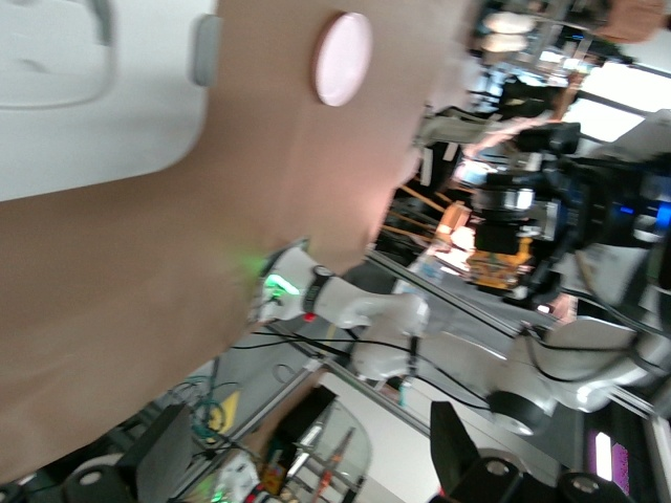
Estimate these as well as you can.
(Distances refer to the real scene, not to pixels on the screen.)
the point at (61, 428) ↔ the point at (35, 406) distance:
3.7 inches.
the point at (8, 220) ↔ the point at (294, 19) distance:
19.7 inches.
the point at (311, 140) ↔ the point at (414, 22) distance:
17.0 inches.
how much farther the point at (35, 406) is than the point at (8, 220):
6.1 inches.
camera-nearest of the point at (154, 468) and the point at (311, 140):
The point at (154, 468).
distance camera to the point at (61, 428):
27.1 inches.
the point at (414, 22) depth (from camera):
39.4 inches.
